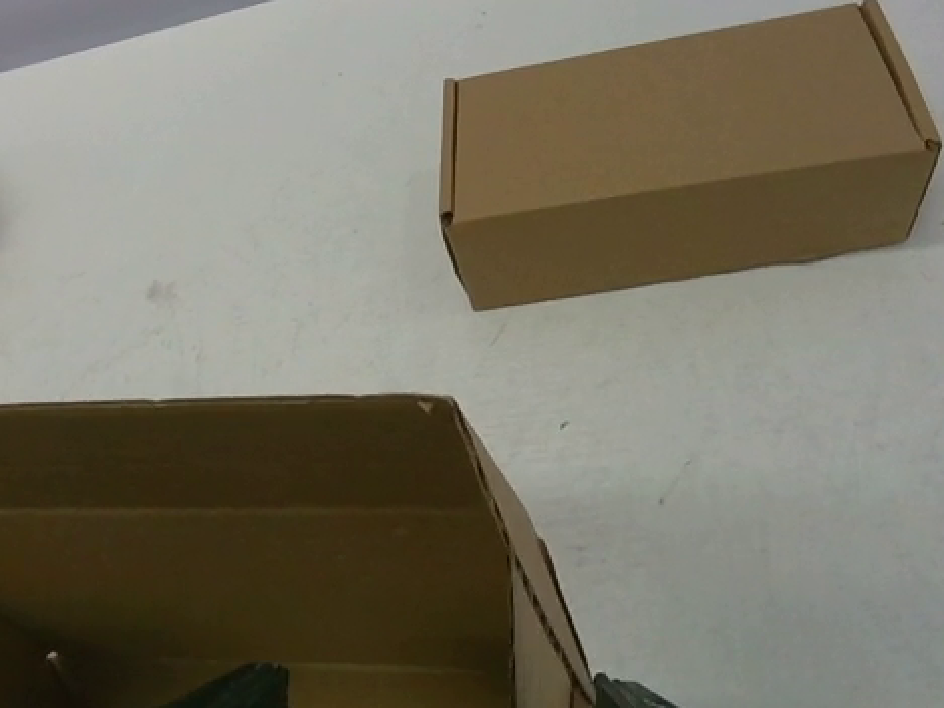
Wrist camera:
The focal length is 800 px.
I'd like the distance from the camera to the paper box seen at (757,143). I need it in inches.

11

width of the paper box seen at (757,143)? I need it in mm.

100

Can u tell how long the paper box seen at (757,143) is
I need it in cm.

18

